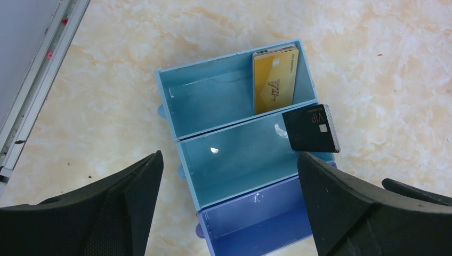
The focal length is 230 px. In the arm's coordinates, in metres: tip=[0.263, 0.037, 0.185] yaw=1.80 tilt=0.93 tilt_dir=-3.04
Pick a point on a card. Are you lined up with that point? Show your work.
Card: at (275, 64)
Where the gripper would land if lowered straight down: (209, 148)
Offset right in the image: about 0.069 m
Offset up in the image: about 0.098 m
Image right, in the arm's axes = (cos(yaw), sin(yaw)) = (cos(1.80), sin(1.80)) = (-0.227, 0.974)
Image up, in the arm's axes = (-sin(yaw), cos(yaw)) = (-0.974, -0.227)
Move = offset right * image right + offset up * image up = 0.069 * (-0.227, 0.974) + 0.098 * (-0.974, -0.227) = (-0.111, 0.045) m
New position = tip + move = (0.263, 0.037) + (-0.111, 0.045) = (0.152, 0.082) m
Length of the move = sqrt((-0.111)^2 + 0.045^2) = 0.120 m
Lined up (within 0.02 m)? 0.120 >= 0.02, so no
